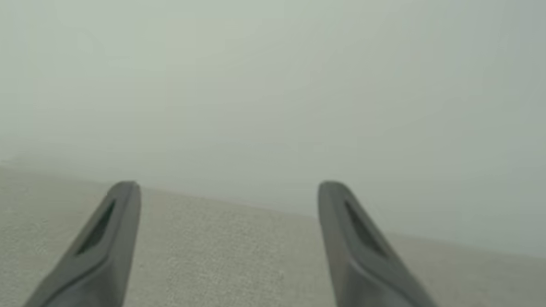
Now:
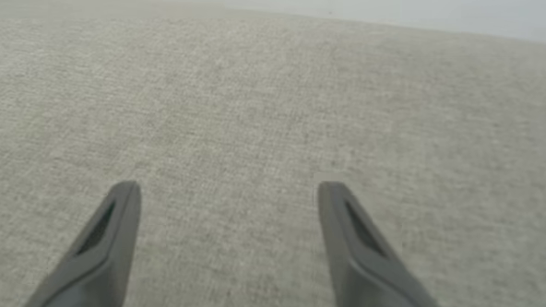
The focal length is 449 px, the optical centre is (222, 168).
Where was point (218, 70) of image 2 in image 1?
[281, 278]
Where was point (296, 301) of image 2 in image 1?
out of view
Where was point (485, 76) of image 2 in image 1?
[437, 287]
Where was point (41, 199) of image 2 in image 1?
out of view
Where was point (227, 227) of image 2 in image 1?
out of view
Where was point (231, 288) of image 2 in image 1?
out of view
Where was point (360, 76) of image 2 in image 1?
hidden
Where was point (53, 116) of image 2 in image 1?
out of view
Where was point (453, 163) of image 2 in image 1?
out of view
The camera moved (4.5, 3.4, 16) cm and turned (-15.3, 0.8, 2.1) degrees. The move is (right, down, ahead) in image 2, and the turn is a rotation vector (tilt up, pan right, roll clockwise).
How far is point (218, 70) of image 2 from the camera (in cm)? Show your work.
Same point in image 1: (281, 278)
Lens distortion: small
With the camera's turn undone = (281, 278) rotated by (15.3, -0.8, -2.1) degrees = (275, 154)
Shift in y = 154 − 70 = 84 px
Pixels from centre = 154 − 168 = -14 px
Depth = (focal length × move down − pixels from centre × move ahead) ÷ shift = (449 × 3.4 − (-14) × 16) ÷ 84 = (1526.6 − (-224)) ÷ 84 = 1750.6 ÷ 84 = 20.8 cm
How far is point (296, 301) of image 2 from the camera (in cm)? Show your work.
Same point in image 1: out of view, so can't triangulate
Estimated depth ≈ 10.7 cm
